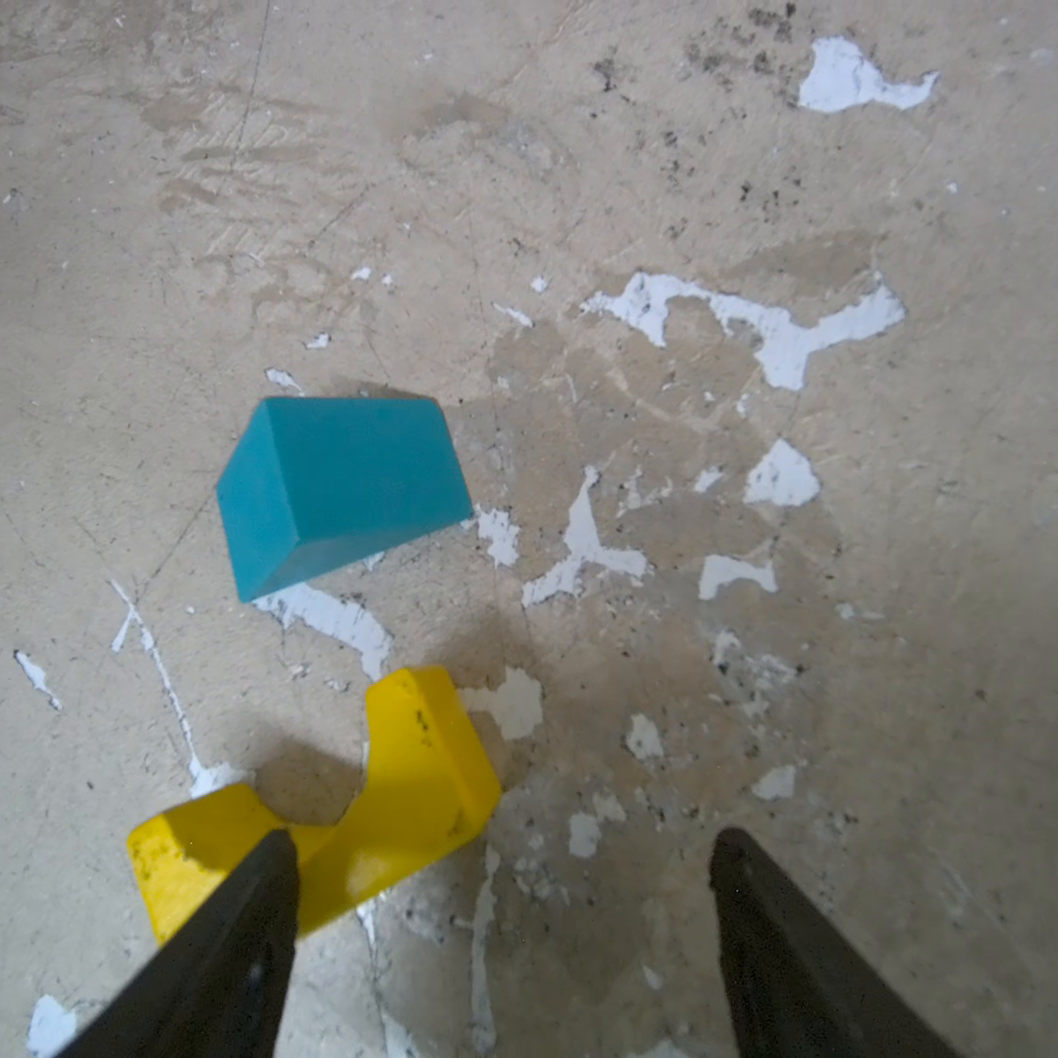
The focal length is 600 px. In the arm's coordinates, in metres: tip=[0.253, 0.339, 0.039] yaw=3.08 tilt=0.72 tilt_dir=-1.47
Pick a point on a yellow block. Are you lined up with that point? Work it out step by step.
Yellow block: pixel (426, 802)
Where the gripper would land if lowered vertically: (517, 824)
Gap right in the picture ≈ -0.012 m
Gap up in the picture ≈ 0.008 m
Picture right, in the arm's axes = (cos(yaw), sin(yaw)) = (cos(3.08), sin(3.08)) = (-0.998, 0.062)
Picture up, in the arm's axes = (-sin(yaw), cos(yaw)) = (-0.062, -0.998)
Move = gap right × picture right + gap up × picture up = -0.012 × (-0.998, 0.062) + 0.008 × (-0.062, -0.998) = (0.011, -0.009) m
Target = tip + move = (0.253, 0.339) + (0.011, -0.009) = (0.264, 0.330) m
Distance to move = √(0.011² + (-0.009)²) = 0.014 m
Lined up (within 0.02 m)? 0.014 < 0.02, so yes
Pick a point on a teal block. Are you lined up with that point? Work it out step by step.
Teal block: pixel (343, 479)
Where the gripper would land if lowered vertically: (517, 824)
Gap right in the picture ≈ -0.032 m
Gap up in the picture ≈ 0.064 m
Picture right, in the arm's axes = (cos(yaw), sin(yaw)) = (cos(3.08), sin(3.08)) = (-0.998, 0.062)
Picture up, in the arm's axes = (-sin(yaw), cos(yaw)) = (-0.062, -0.998)
Move = gap right × picture right + gap up × picture up = -0.032 × (-0.998, 0.062) + 0.064 × (-0.062, -0.998) = (0.028, -0.066) m
Target = tip + move = (0.253, 0.339) + (0.028, -0.066) = (0.281, 0.273) m
Distance to move = √(0.028² + (-0.066)²) = 0.072 m
Lined up (within 0.02 m)? 0.072 ≥ 0.02, so no
